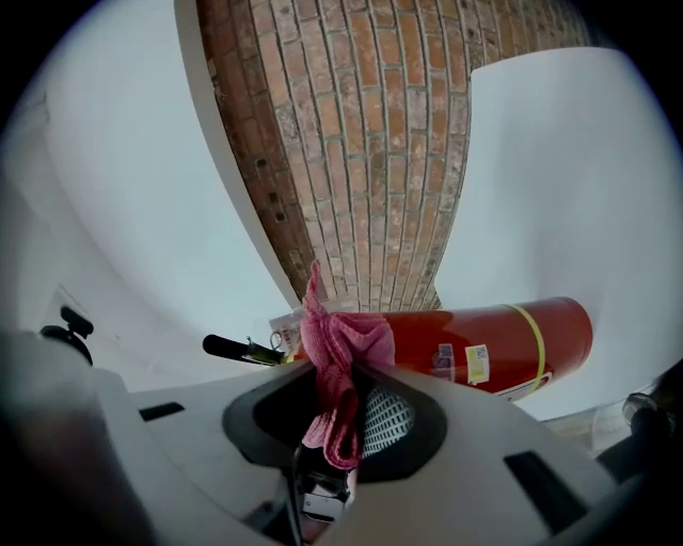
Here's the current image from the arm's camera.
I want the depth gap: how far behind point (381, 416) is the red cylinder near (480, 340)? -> 4.4 centimetres
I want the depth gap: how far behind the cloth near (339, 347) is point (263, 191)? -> 38.6 centimetres
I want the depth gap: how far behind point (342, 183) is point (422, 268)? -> 21.2 centimetres
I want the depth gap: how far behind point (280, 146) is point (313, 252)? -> 29.4 centimetres
